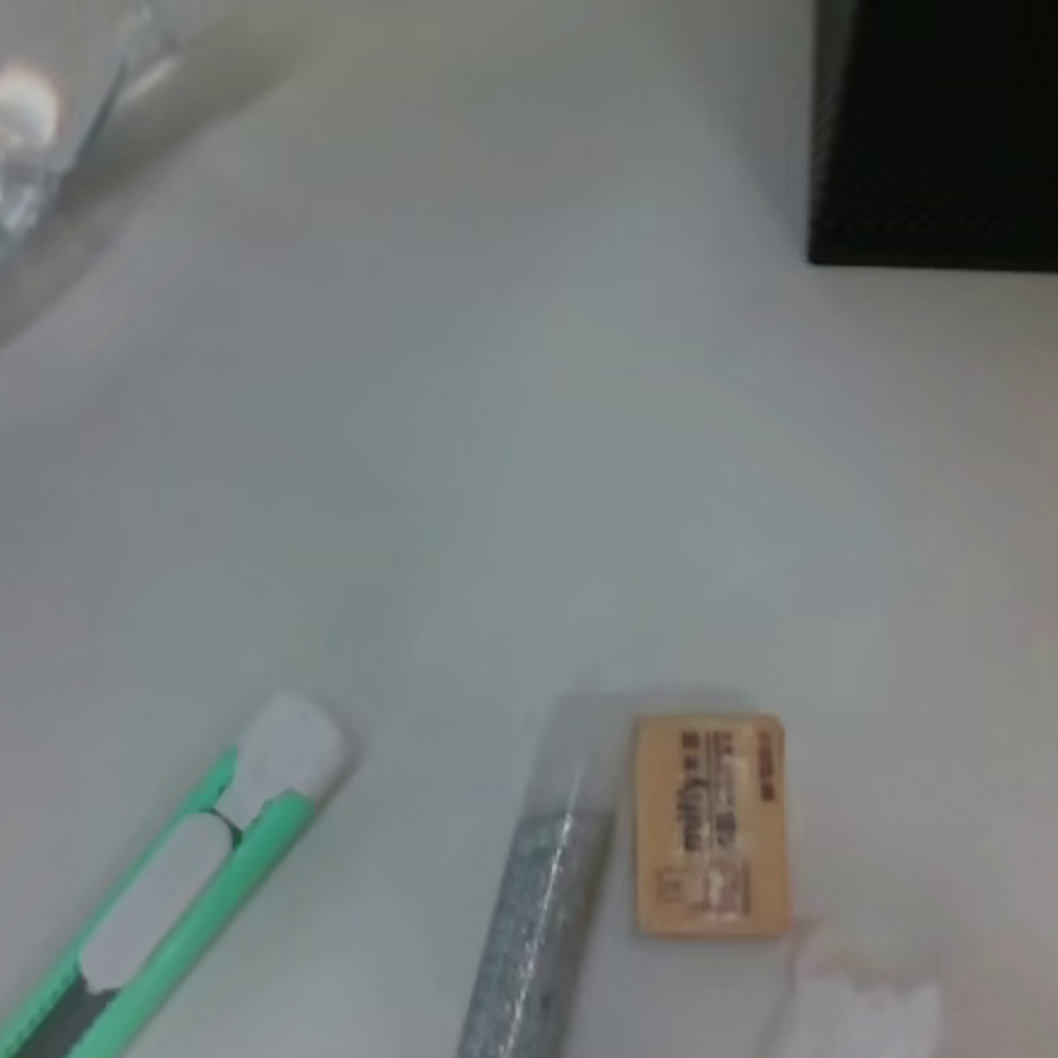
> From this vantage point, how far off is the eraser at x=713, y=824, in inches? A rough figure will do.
It's about 8 in away.
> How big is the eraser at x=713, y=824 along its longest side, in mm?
Roughly 32 mm at its longest.
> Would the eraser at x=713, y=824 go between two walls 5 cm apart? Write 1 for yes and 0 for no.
1
